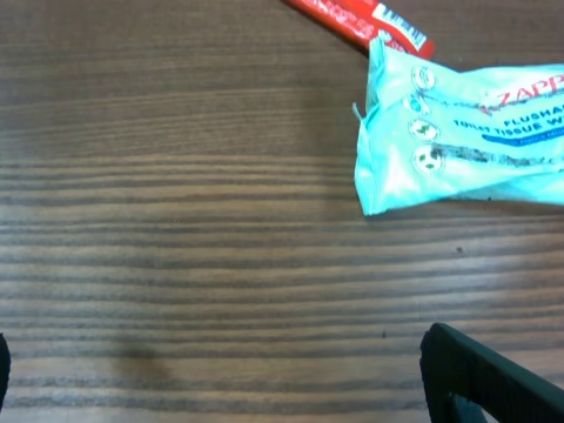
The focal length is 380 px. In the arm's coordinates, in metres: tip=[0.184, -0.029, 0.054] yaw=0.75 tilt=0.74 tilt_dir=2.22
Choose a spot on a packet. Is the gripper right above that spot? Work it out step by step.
Packet: pixel (479, 134)
Going straight down, the gripper lands at: (207, 336)
Error right in the image ≈ 0.120 m
Error up in the image ≈ 0.088 m
Image right, in the arm's axes = (cos(yaw), sin(yaw)) = (cos(0.75), sin(0.75)) = (0.732, 0.682)
Image up, in the arm's axes = (-sin(yaw), cos(yaw)) = (-0.682, 0.732)
Move = error right × image right + error up × image up = 0.120 × (0.732, 0.682) + 0.088 × (-0.682, 0.732) = (0.028, 0.146) m
Goal = tip + move = (0.184, -0.029) + (0.028, 0.146) = (0.212, 0.117) m
Length of the move = √(0.028² + 0.146²) = 0.149 m
Lined up (within 0.02 m)? 0.149 ≥ 0.02, so no
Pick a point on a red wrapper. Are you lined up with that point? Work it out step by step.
Red wrapper: pixel (362, 19)
Going straight down, the gripper lands at: (207, 336)
Error right in the image ≈ 0.081 m
Error up in the image ≈ 0.164 m
Image right, in the arm's axes = (cos(yaw), sin(yaw)) = (cos(0.75), sin(0.75)) = (0.732, 0.682)
Image up, in the arm's axes = (-sin(yaw), cos(yaw)) = (-0.682, 0.732)
Move = error right × image right + error up × image up = 0.081 × (0.732, 0.682) + 0.164 × (-0.682, 0.732) = (-0.053, 0.175) m
Goal = tip + move = (0.184, -0.029) + (-0.053, 0.175) = (0.131, 0.146) m
Length of the move = √((-0.053)² + 0.175²) = 0.183 m
Lined up (within 0.02 m)? 0.183 ≥ 0.02, so no
